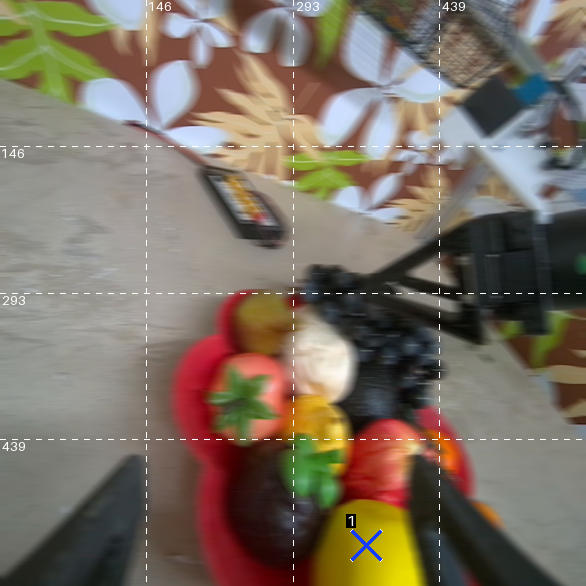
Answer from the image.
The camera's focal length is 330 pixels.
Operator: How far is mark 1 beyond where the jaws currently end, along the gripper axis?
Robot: 3.1 cm
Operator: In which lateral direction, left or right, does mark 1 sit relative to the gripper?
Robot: right
